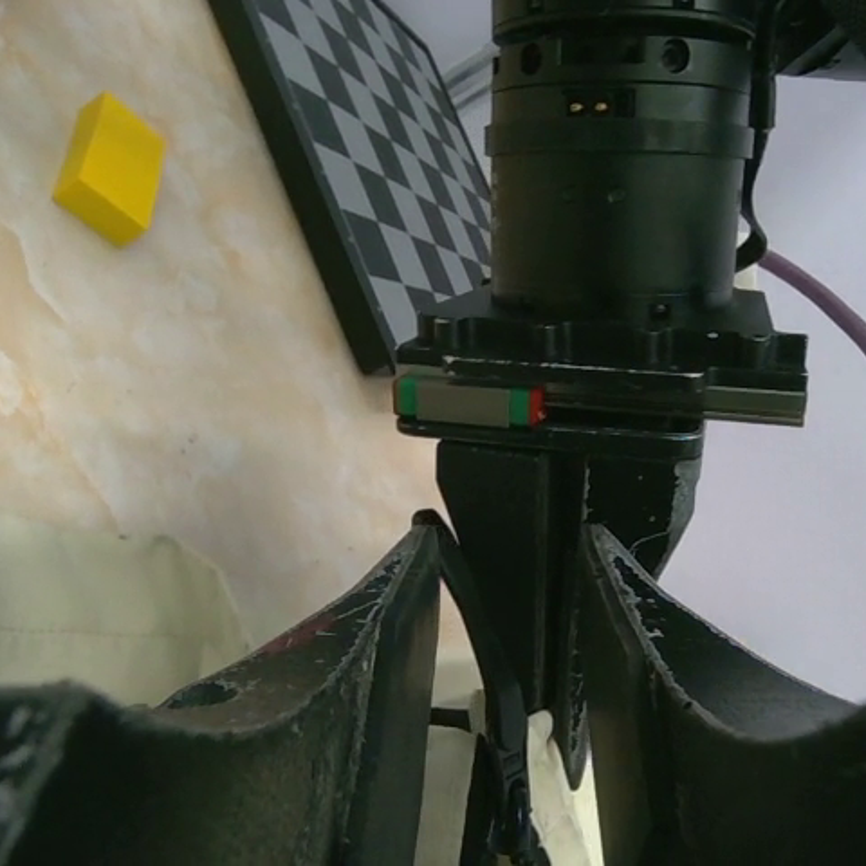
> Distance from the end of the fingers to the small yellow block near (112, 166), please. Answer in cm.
I estimate 19.4 centimetres.
